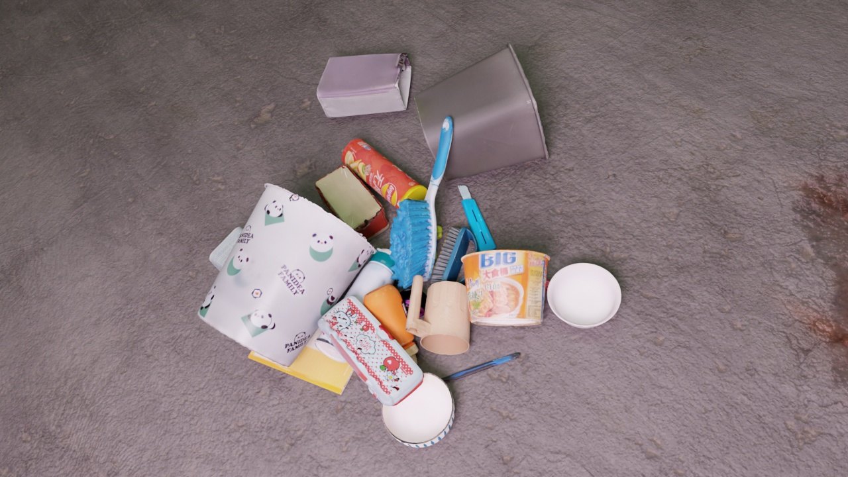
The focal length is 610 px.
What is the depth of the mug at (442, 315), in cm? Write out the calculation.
Edge pixels: (442, 281), (442, 354)
Actual span across the view ≈ 12.6 cm
Apparent span = 354 - 281 = 73 px
Depth = focal length · actual span / apparent span = 610 · 12.6 / 73 = 105.3 cm
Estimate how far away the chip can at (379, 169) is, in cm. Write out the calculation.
Edge pixels: (348, 142), (423, 199)
Actual span across the view ≈ 19.7 cm
Apparent span = √((423 - 348)² + (199 - 142)²) = 94 px
Depth = focal length · actual span / apparent span = 610 · 19.7 / 94 = 127.8 cm
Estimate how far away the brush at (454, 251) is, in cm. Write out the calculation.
Edge pixels: (467, 226), (446, 280)
Actual span across the view ≈ 10.7 cm
Apparent span = √((467 - 446)² + (280 - 226)²) = 58 px
Depth = focal length · actual span / apparent span = 610 · 10.7 / 58 = 112.5 cm
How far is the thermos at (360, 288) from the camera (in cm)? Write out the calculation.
Edge pixels: (389, 249), (326, 356)
Actual span across the view ≈ 22.5 cm
Apparent span = √((389 - 326)² + (356 - 249)²) = 124 px
Depth = focal length · actual span / apparent span = 610 · 22.5 / 124 = 110.7 cm
